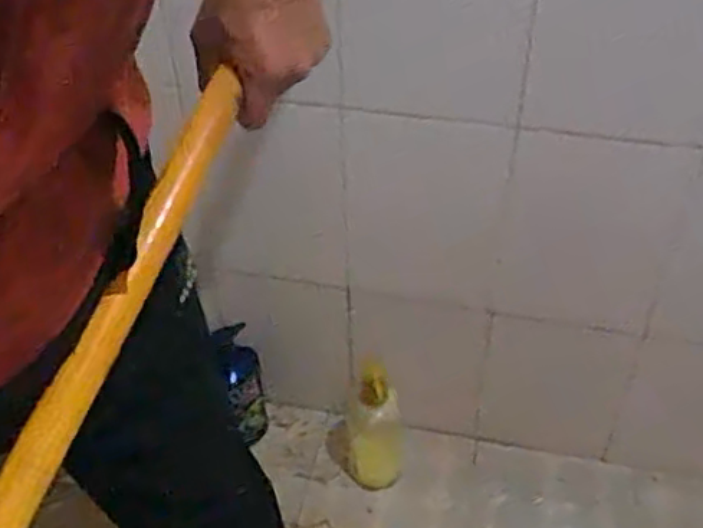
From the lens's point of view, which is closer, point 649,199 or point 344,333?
point 649,199

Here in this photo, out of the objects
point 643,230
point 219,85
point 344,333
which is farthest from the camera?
point 344,333

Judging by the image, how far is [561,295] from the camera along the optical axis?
114.6 centimetres

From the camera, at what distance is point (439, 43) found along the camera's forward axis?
90.0cm

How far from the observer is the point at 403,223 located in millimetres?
1157

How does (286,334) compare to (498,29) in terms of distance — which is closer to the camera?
(498,29)

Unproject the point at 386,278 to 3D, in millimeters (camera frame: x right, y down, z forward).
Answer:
(51, 21, 1227)

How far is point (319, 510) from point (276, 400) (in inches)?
7.23

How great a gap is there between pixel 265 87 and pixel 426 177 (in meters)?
0.54

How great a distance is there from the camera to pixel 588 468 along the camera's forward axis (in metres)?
1.35

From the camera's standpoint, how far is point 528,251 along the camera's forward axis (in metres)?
1.11

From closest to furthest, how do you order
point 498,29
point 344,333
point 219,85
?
1. point 219,85
2. point 498,29
3. point 344,333

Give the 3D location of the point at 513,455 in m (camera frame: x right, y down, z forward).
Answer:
(0.260, 0.305, 1.331)

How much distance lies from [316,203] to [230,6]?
0.62 metres

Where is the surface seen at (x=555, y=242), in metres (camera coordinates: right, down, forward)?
(0.265, -0.028, 1.078)

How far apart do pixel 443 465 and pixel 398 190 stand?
18.32 inches

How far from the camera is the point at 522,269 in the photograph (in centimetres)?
112.0

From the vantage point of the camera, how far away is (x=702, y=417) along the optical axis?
137.3 centimetres

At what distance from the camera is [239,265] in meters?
1.29

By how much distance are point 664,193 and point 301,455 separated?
0.69m

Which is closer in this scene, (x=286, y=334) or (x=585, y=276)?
(x=585, y=276)

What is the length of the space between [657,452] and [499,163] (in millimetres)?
697

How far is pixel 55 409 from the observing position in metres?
0.47
